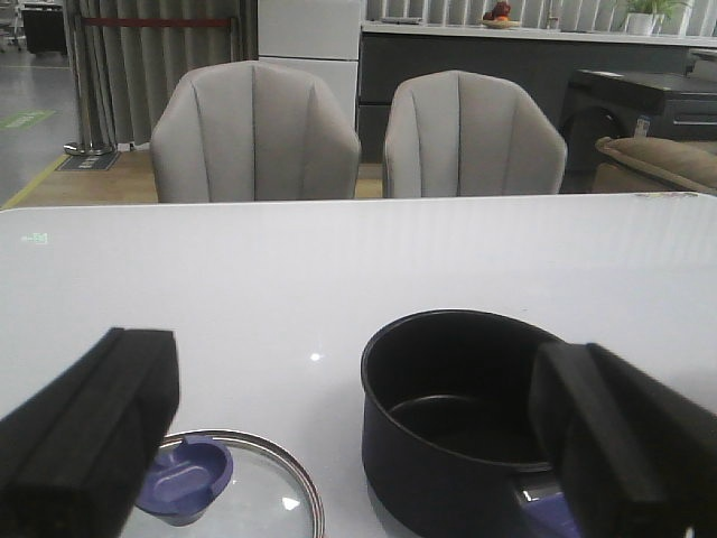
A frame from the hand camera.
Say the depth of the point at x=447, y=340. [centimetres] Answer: It's 46.2cm away.
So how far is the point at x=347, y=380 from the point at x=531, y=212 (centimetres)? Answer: Somewhere around 55.8cm.
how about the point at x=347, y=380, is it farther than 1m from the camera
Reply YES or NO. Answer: NO
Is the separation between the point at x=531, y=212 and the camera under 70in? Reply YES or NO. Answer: YES
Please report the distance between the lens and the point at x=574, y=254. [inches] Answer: The camera is 31.1in from the point at x=574, y=254.
